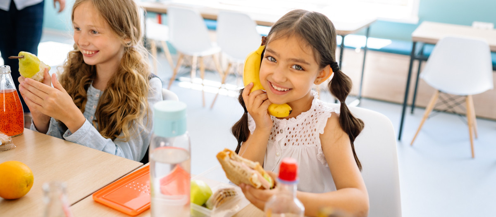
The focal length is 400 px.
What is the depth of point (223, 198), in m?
0.816
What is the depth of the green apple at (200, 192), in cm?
81.3
